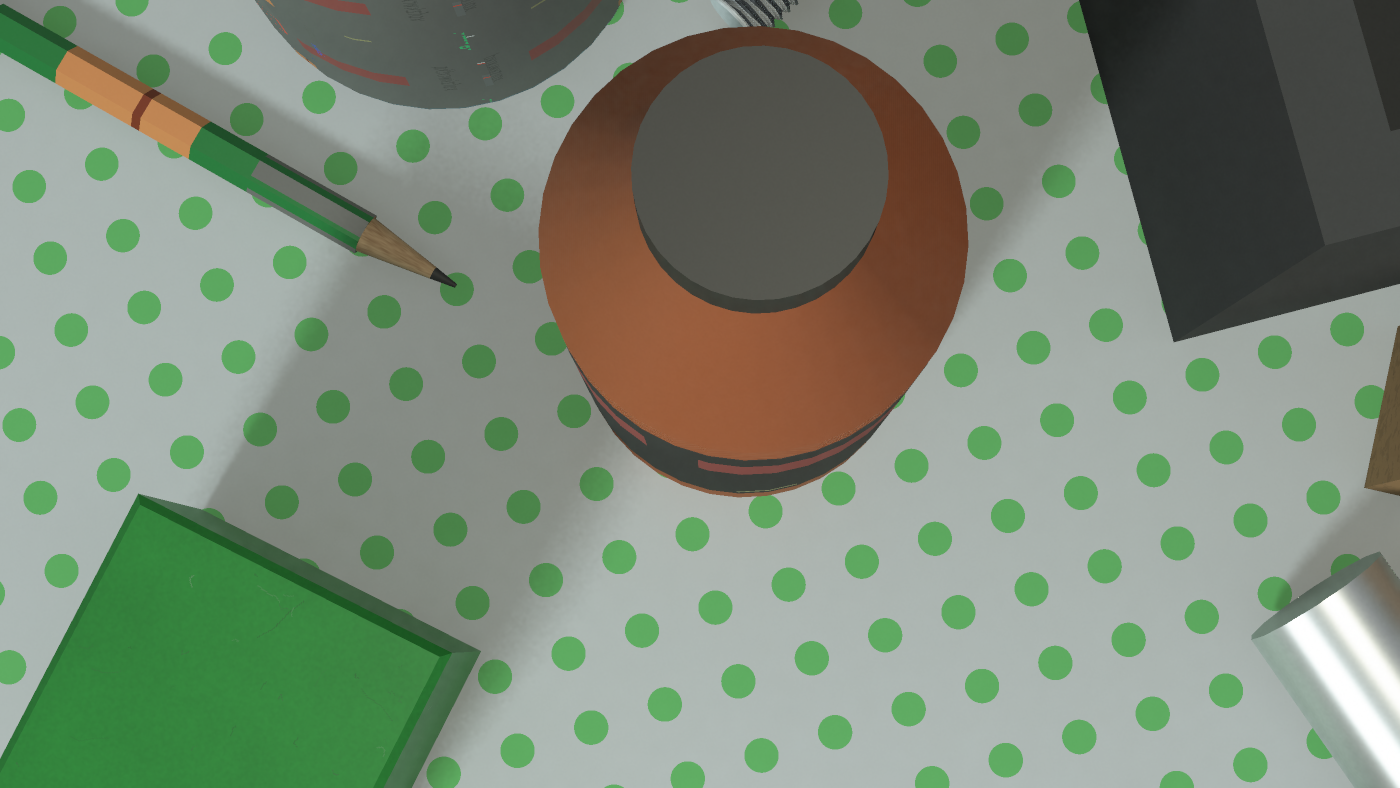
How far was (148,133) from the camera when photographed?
0.482m

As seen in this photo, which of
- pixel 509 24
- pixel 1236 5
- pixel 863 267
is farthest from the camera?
pixel 509 24

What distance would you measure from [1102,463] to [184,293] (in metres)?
0.167

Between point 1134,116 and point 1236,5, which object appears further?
point 1134,116

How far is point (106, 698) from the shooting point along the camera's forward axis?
422 mm

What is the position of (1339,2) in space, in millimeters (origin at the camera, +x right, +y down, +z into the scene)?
(87, -53, 366)

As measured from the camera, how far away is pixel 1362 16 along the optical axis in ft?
1.590

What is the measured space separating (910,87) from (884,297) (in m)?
0.149

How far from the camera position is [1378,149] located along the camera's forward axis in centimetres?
36.4

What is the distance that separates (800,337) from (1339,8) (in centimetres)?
9.1

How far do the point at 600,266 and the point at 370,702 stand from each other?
0.346ft

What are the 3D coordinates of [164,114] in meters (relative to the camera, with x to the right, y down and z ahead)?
(-0.095, -0.050, 0.480)

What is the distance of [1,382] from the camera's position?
0.483m

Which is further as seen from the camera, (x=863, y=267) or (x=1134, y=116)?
(x=1134, y=116)

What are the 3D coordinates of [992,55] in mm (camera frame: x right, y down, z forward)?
(53, -61, 487)

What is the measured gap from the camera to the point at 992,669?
0.477 m

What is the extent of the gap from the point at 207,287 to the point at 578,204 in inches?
5.88

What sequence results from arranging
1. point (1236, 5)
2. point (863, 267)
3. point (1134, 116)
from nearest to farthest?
point (863, 267), point (1236, 5), point (1134, 116)

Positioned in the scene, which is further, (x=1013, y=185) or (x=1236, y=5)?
(x=1013, y=185)

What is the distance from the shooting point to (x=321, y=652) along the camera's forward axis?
16.64 inches

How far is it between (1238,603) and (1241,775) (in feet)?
0.099

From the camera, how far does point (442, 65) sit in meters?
0.446

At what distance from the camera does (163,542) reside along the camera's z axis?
424 mm
